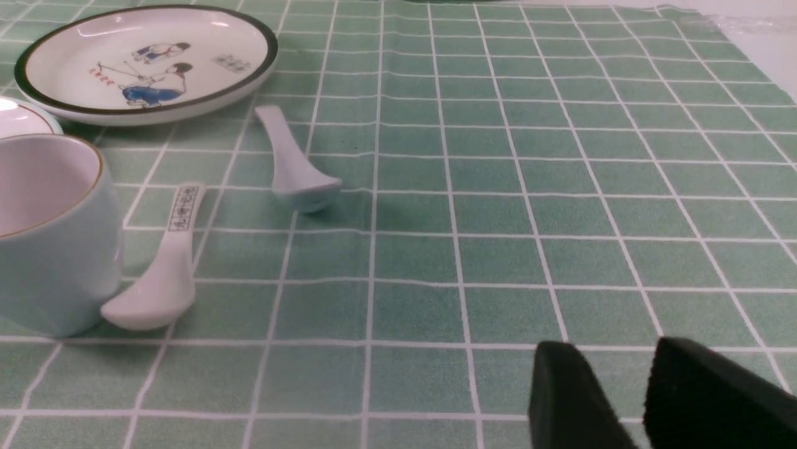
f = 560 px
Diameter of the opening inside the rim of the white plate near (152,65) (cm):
17
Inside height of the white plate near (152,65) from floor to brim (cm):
2
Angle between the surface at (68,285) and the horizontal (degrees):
79
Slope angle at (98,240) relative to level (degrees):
81
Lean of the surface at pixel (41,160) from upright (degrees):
10
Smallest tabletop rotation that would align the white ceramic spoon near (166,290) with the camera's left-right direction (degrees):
88
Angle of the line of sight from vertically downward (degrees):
48
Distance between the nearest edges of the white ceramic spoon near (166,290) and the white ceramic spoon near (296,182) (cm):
4
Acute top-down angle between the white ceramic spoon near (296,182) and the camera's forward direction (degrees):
31
